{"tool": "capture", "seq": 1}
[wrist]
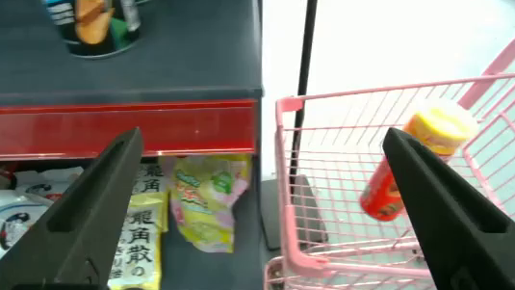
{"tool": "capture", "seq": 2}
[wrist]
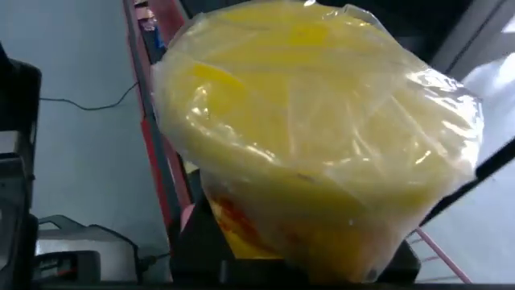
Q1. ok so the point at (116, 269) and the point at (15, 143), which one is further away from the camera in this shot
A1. The point at (116, 269)

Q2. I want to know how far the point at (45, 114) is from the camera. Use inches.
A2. Around 50.6 in

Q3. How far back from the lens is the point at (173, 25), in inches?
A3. Around 10.8 in

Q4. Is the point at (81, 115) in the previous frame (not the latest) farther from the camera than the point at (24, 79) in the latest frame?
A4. No

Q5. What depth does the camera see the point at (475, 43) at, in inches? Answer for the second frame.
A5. Around 13.9 in

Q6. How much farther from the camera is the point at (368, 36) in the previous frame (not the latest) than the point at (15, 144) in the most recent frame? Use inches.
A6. 68.1 in

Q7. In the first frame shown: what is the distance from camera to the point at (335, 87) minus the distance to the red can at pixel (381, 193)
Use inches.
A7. Around 52.1 in

